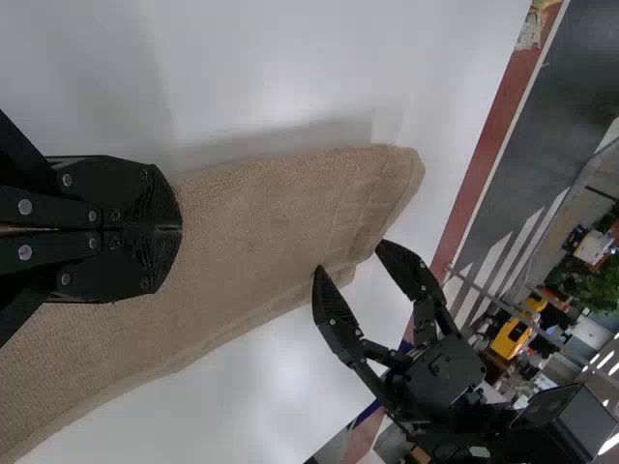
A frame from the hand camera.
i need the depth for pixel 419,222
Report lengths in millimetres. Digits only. 520
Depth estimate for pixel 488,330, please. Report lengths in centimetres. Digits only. 691.4
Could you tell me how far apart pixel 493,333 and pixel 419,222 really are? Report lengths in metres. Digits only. 7.369
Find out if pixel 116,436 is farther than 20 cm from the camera Yep.
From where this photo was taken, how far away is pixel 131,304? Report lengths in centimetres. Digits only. 23.7
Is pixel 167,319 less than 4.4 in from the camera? Nope.
